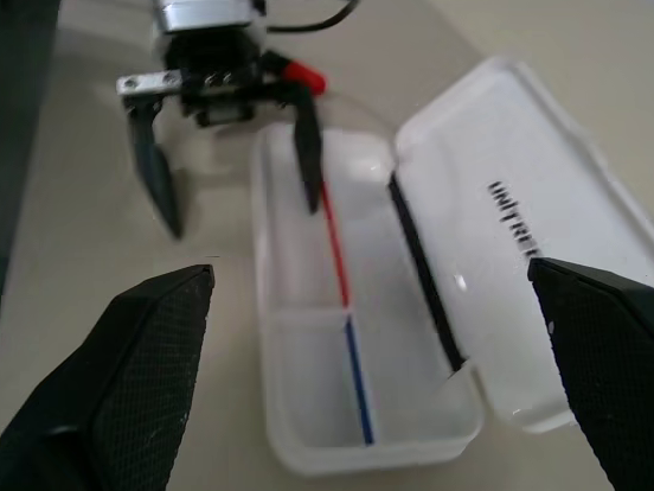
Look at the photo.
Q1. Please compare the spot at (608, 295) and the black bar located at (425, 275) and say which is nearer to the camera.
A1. the spot at (608, 295)

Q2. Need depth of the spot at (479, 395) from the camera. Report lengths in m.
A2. 0.222 meters

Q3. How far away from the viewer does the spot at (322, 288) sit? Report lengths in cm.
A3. 25.3 centimeters

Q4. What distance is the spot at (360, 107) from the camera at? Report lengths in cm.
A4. 33.1 centimeters

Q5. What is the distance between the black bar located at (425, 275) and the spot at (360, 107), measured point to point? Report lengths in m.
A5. 0.142 meters

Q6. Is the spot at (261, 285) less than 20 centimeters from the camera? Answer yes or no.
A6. no

